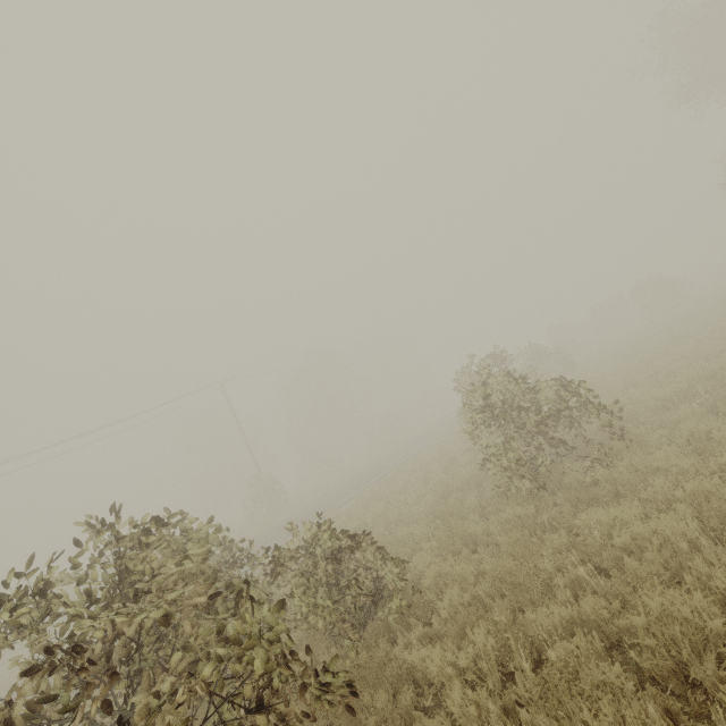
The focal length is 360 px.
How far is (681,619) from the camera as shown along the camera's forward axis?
3.16 metres

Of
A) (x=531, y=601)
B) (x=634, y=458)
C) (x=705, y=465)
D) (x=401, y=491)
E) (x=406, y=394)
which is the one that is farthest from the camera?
(x=406, y=394)

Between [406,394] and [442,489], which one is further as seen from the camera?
[406,394]

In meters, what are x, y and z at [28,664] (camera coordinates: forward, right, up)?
(3.29, -3.03, -2.73)

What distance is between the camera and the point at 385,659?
180 inches

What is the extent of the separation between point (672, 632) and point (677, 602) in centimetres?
27

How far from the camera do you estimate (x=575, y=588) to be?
4816 mm

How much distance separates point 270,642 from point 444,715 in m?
1.94

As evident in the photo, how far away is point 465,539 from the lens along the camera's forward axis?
7.43m

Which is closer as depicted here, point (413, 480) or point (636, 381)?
point (636, 381)

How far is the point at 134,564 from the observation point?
4422 mm

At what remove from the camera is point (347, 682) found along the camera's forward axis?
3.71 metres

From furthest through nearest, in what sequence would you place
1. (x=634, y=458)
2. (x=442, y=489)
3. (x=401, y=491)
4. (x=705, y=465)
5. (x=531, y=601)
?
(x=401, y=491)
(x=442, y=489)
(x=634, y=458)
(x=705, y=465)
(x=531, y=601)

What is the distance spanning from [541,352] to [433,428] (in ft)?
37.8

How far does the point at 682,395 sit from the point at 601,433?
8.12 feet

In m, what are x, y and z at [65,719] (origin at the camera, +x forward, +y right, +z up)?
(3.40, -2.79, -3.34)

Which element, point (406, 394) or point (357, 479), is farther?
point (406, 394)

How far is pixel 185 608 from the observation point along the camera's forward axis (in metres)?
4.02

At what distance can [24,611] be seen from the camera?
11.0ft
